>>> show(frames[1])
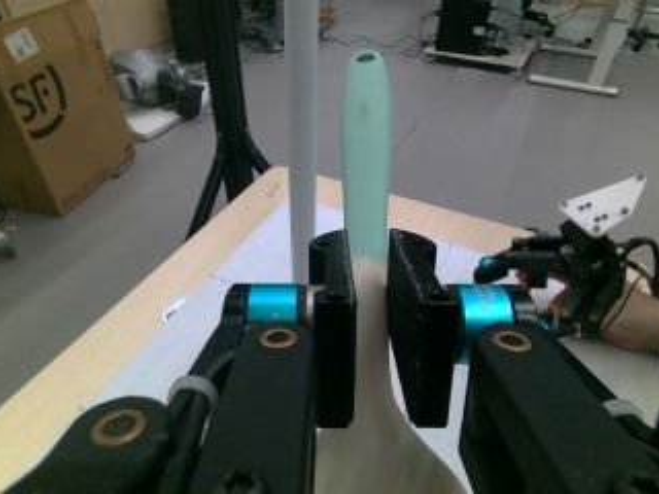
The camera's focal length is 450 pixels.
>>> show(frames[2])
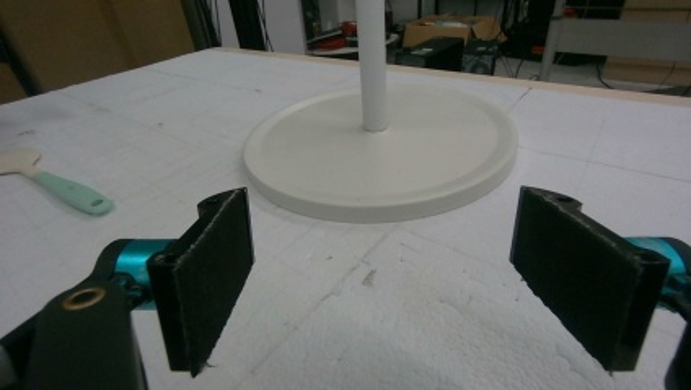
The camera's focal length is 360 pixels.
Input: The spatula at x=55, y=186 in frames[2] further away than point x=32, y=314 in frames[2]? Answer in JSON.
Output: {"estimate": true}
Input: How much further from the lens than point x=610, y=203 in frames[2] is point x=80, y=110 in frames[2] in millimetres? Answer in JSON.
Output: {"estimate_mm": 244}
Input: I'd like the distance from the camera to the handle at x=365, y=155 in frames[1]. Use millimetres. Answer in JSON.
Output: {"estimate_mm": 118}
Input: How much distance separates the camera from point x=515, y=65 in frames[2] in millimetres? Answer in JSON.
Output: {"estimate_mm": 2057}
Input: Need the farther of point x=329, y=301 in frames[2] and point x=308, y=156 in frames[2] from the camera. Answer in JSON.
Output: {"estimate": "point x=308, y=156 in frames[2]"}
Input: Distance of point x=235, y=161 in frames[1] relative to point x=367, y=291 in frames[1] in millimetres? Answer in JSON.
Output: {"estimate_mm": 1483}
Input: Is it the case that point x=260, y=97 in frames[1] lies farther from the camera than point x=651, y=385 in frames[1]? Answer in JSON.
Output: {"estimate": true}
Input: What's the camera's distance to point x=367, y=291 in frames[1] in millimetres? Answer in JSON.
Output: {"estimate_mm": 100}
